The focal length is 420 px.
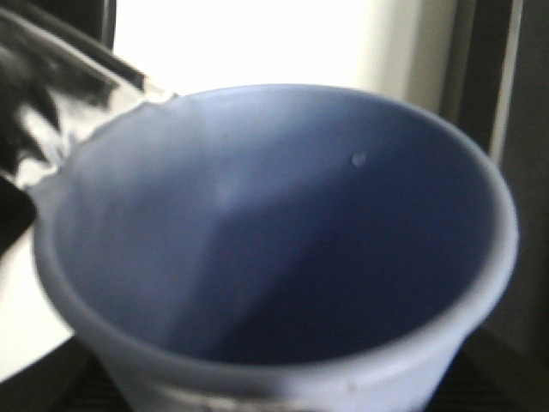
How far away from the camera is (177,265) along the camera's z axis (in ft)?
0.34

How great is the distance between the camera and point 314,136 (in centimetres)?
10.3

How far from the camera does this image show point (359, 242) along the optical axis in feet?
0.37

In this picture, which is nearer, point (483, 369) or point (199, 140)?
point (483, 369)

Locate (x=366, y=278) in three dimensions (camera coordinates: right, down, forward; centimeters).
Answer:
(2.4, 2.2, 11.4)

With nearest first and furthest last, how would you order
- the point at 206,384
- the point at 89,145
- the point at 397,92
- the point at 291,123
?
the point at 206,384 → the point at 89,145 → the point at 291,123 → the point at 397,92

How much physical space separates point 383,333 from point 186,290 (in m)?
0.05

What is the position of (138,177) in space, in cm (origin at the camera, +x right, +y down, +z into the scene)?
(-3.0, -0.4, 9.2)

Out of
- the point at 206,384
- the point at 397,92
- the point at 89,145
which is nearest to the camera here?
the point at 206,384

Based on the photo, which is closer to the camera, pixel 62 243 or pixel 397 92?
pixel 62 243

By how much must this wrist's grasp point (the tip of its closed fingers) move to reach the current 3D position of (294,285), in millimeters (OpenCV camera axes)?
(4, -5, 8)

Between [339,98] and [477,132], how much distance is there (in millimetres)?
191

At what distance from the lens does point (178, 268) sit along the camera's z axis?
0.338 ft

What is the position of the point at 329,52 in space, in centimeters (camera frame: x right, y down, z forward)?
(4.1, -11.4, 33.5)

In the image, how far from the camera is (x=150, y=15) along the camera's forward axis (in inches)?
13.69

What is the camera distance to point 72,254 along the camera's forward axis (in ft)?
0.23

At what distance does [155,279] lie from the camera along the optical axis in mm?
97

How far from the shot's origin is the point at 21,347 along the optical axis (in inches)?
12.91

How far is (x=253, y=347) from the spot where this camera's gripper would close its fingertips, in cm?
1.7

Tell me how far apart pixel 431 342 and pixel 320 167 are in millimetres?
58

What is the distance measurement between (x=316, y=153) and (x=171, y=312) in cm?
5.2

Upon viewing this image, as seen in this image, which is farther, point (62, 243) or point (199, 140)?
point (199, 140)

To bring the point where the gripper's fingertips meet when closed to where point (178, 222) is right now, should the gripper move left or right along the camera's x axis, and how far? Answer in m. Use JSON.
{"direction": "left", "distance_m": 0.025}

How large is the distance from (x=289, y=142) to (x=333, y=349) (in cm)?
5.6

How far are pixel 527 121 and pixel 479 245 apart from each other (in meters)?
0.25

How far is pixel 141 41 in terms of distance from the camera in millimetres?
346

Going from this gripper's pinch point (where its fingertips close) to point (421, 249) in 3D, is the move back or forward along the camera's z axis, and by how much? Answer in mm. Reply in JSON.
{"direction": "back", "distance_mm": 22}
